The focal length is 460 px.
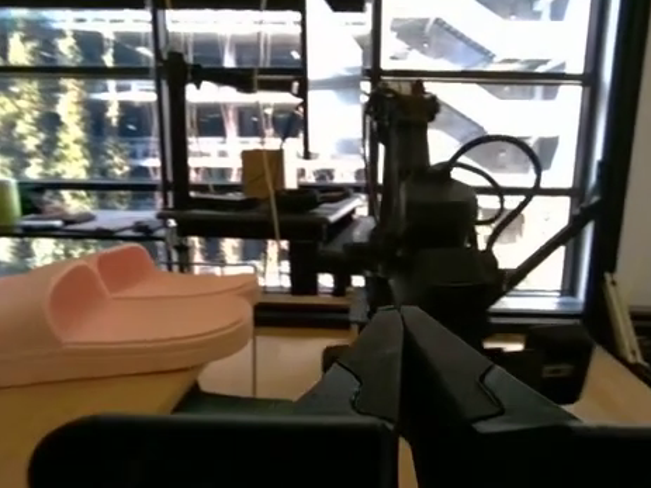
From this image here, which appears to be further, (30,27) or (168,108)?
(30,27)

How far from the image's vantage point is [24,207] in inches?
88.72

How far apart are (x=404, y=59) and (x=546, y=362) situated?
2311 mm

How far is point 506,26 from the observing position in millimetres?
2262

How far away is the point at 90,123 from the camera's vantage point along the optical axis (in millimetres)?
3086

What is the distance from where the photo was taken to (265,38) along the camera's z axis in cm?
278.4

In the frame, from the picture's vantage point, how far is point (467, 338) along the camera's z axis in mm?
319

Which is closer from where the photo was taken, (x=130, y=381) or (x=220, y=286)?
(x=130, y=381)

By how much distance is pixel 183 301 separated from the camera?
1.250 feet

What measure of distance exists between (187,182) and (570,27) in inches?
84.88

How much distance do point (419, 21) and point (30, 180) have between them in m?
2.687

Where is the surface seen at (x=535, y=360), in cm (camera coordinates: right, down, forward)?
(14.3, 7.9, 30.0)

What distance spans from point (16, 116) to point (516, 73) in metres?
3.107

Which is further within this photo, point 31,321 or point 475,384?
point 31,321

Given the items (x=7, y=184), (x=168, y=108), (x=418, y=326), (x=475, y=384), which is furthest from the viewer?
(x=7, y=184)

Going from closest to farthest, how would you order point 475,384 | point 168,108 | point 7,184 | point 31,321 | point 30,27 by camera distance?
point 475,384, point 31,321, point 168,108, point 7,184, point 30,27

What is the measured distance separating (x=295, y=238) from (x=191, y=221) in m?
0.258

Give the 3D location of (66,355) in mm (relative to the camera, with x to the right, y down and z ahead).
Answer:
(-164, 71, 297)

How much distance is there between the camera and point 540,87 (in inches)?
90.39

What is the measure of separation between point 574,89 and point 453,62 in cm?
64.8

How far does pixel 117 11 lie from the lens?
2937 millimetres

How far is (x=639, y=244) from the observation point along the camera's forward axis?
81.7 centimetres

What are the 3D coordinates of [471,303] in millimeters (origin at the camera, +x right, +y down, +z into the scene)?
(104, 42, 318)
